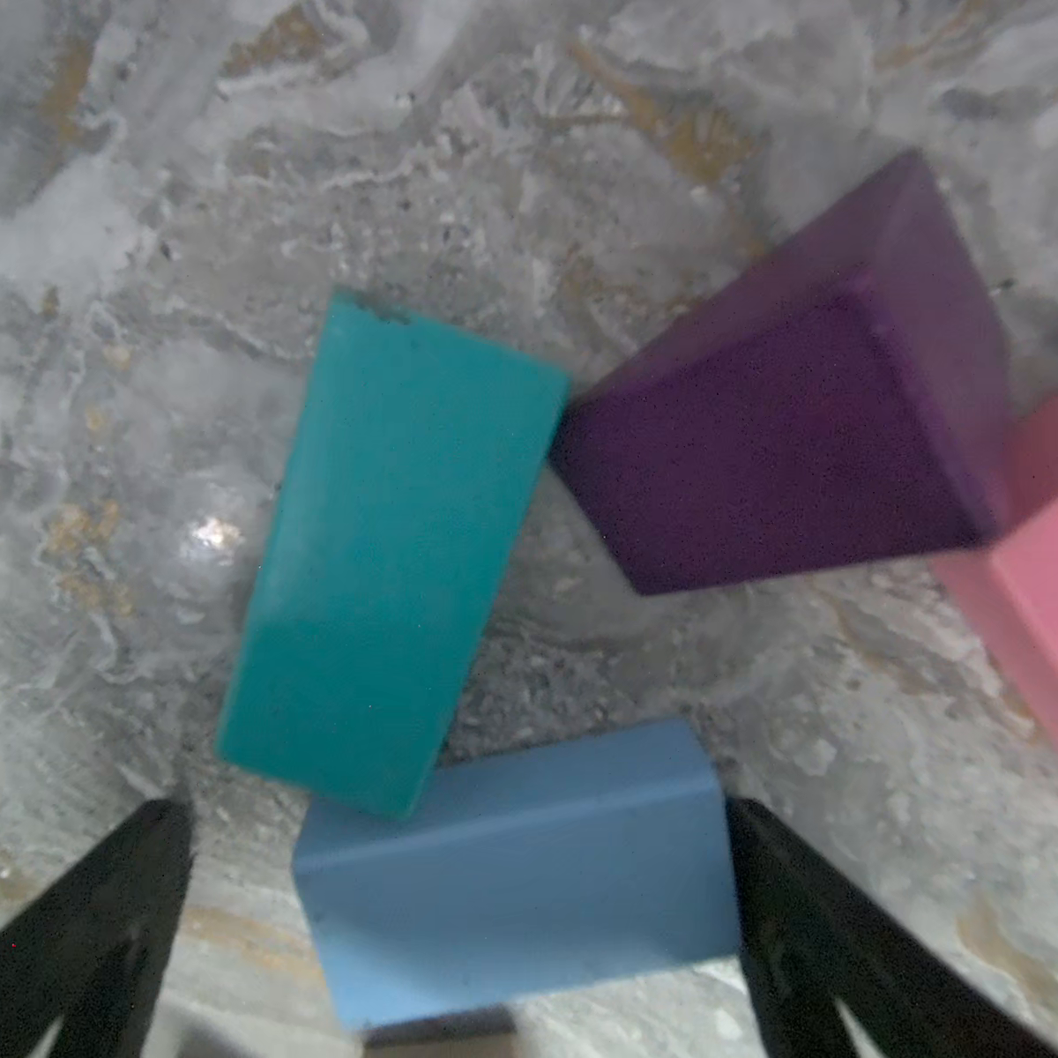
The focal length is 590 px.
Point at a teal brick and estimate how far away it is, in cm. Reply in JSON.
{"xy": [428, 409], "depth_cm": 7.0}
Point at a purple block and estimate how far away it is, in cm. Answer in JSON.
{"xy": [799, 435], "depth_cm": 6.1}
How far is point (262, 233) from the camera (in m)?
0.080
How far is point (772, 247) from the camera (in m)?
0.078
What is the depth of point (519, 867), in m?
0.082
